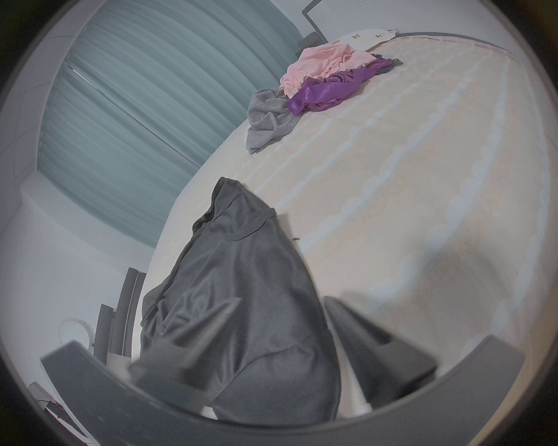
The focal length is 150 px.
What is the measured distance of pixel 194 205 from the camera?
0.55 meters

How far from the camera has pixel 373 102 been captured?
0.601ft

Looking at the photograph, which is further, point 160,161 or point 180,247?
point 160,161

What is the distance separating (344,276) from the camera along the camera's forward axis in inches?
4.34

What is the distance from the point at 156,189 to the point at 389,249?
2098mm

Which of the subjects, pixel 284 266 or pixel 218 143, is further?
pixel 218 143

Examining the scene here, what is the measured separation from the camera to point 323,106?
0.864 ft

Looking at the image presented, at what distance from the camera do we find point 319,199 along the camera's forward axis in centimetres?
16.4

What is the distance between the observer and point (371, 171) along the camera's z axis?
0.14 m

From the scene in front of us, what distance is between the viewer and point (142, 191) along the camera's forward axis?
55.74 inches

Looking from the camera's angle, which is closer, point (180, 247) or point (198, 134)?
point (180, 247)

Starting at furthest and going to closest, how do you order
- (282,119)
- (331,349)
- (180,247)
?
1. (180,247)
2. (282,119)
3. (331,349)

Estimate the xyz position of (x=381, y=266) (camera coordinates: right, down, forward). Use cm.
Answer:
(7.6, 3.2, 9.5)

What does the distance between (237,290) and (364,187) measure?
0.569 feet

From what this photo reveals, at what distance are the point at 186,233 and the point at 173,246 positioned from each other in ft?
0.45

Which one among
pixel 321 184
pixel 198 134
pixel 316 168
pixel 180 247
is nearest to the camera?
pixel 321 184

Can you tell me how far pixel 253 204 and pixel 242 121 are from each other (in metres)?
1.46

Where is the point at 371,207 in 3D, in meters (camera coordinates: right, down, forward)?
(0.083, -0.014, 0.121)

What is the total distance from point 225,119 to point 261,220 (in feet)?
5.03

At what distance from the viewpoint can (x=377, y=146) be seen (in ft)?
0.47

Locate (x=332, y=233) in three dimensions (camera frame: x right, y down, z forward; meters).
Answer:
(0.051, 0.009, 0.135)

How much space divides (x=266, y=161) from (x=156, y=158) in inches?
65.78

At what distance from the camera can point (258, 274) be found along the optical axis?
154mm
